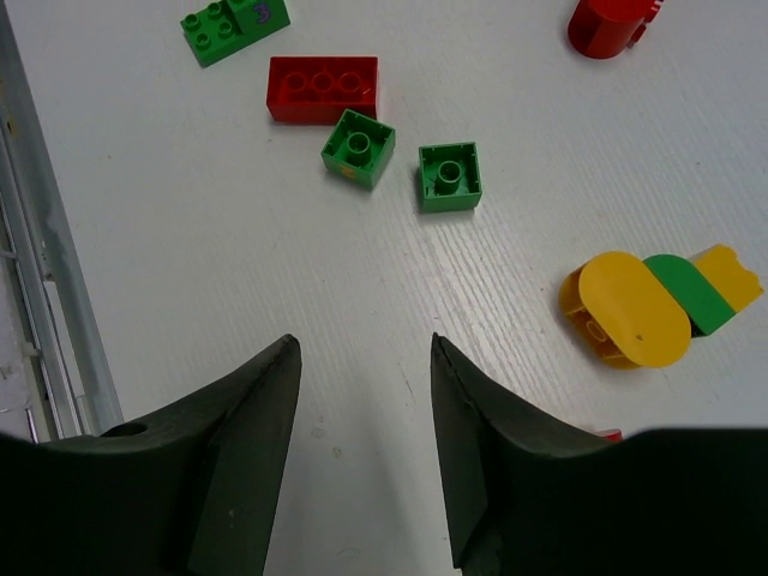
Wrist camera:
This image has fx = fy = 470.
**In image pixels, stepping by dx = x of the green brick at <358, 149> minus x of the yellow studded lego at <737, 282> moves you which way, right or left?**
left

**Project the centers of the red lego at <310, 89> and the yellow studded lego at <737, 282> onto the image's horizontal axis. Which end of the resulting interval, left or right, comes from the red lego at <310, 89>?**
left

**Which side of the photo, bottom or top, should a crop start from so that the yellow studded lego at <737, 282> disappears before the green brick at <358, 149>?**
bottom

